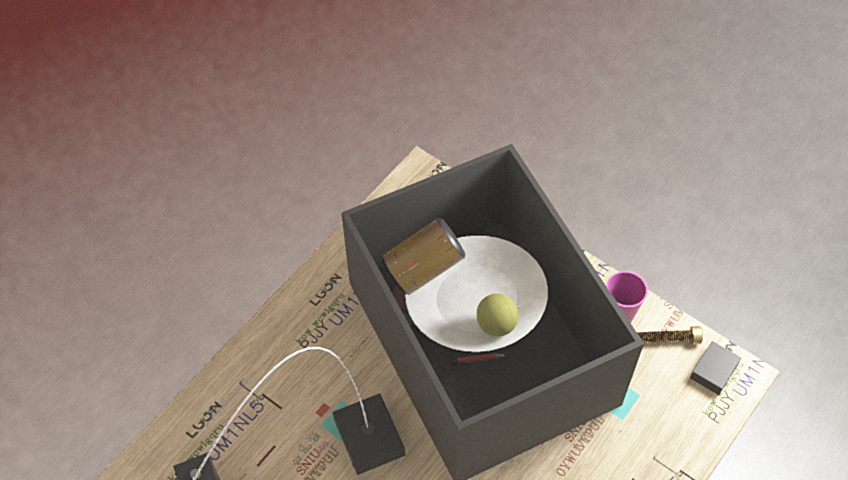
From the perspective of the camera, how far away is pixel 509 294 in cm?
177.4

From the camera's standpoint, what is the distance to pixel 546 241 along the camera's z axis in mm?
1829

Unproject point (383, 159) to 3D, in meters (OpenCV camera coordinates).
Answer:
(-0.101, -0.201, 2.844)

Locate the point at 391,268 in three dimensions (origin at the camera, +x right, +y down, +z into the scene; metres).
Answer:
(-0.049, 0.043, 1.713)

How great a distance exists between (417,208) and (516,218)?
7.45 inches

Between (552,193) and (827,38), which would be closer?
(552,193)

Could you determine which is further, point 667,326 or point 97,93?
point 97,93

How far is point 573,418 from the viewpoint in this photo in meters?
1.762

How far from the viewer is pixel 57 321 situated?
2604 millimetres

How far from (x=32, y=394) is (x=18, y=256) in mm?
369

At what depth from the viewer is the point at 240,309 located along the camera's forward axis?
103.13 inches

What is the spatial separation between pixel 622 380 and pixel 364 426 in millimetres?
403

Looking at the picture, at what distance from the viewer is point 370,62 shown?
301.2 cm

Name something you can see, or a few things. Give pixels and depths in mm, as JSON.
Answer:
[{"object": "can", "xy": [423, 256], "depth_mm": 1705}, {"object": "plate", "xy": [471, 284], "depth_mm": 1791}]

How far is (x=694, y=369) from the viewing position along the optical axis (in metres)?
1.830

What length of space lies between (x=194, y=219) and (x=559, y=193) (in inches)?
35.06

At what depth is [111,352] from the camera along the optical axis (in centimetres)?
256.2

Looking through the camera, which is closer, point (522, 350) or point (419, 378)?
point (419, 378)
